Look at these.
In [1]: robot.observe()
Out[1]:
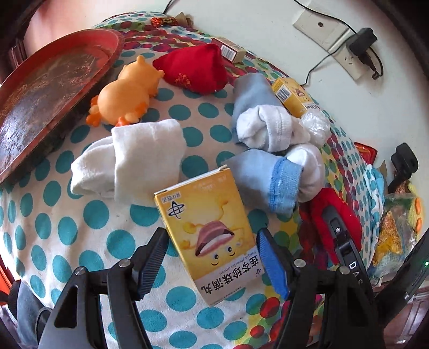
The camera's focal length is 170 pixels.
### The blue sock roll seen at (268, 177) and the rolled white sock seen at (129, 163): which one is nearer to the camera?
the rolled white sock

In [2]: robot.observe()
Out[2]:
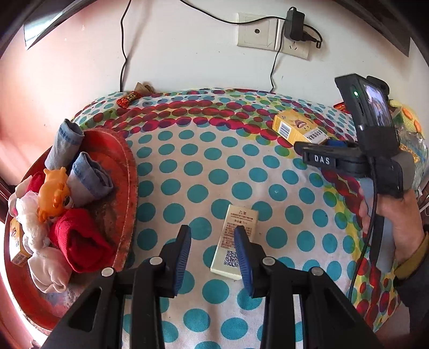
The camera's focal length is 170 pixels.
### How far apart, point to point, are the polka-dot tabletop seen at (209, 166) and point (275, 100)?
25.7 cm

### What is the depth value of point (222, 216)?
17.4 cm

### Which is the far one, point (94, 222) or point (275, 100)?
point (275, 100)

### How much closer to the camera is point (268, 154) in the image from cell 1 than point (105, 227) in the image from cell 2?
3.0 cm

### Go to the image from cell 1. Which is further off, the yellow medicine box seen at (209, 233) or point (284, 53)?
point (284, 53)

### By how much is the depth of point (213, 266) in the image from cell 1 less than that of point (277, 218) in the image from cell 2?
7.2 cm

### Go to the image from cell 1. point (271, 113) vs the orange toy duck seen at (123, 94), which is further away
point (271, 113)

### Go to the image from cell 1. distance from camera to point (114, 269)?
6.4 cm

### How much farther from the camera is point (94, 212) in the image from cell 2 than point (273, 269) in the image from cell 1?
9.3 cm

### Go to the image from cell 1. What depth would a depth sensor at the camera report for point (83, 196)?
11.0 cm

